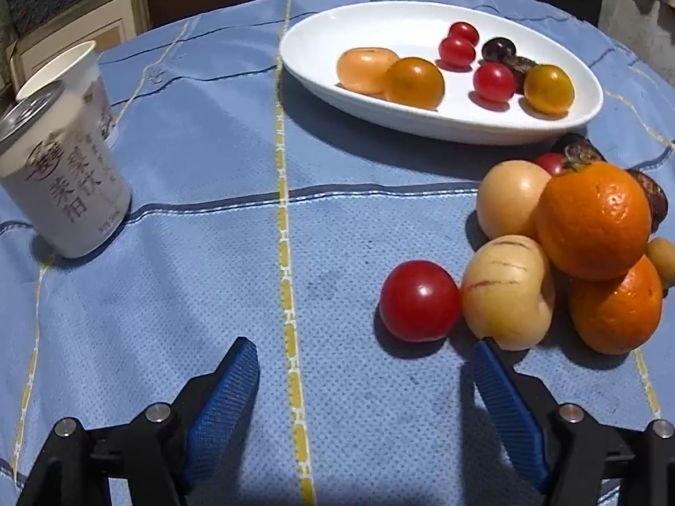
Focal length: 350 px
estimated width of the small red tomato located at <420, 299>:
0.029 meters
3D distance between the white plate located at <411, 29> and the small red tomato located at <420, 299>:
0.308 meters
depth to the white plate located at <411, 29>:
0.301 meters
